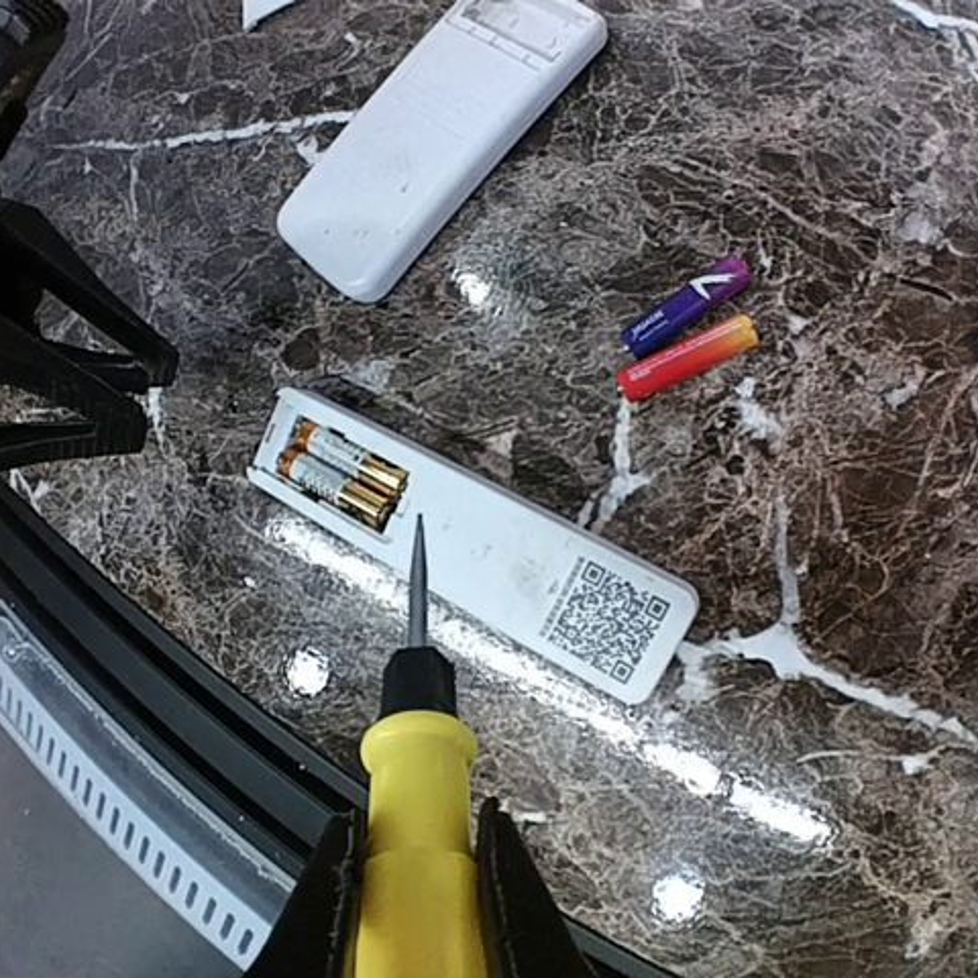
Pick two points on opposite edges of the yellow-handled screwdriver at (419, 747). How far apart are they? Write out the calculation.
Real span ≈ 1.8 cm
Edges: (363, 747), (475, 747)
Span in the image = 475 - 363 = 112 px
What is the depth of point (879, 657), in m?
0.165
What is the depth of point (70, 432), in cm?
19.1
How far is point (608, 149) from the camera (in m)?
0.202
